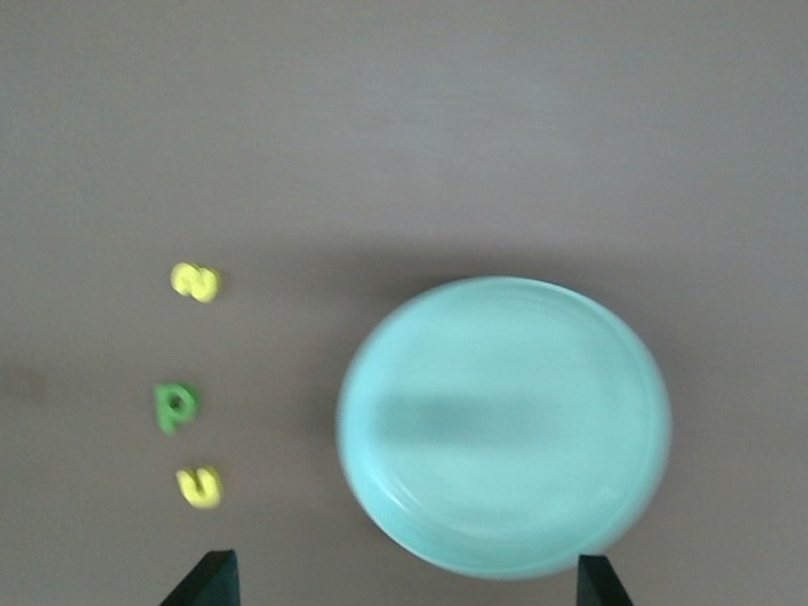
[request] Along the hand's own axes, what displacement gets it to the blue plate near [505, 408]? Report lengths in cm. A rough figure will do. Reply in plain English.
[reply] The move is 5cm right, 0cm up and 20cm forward.
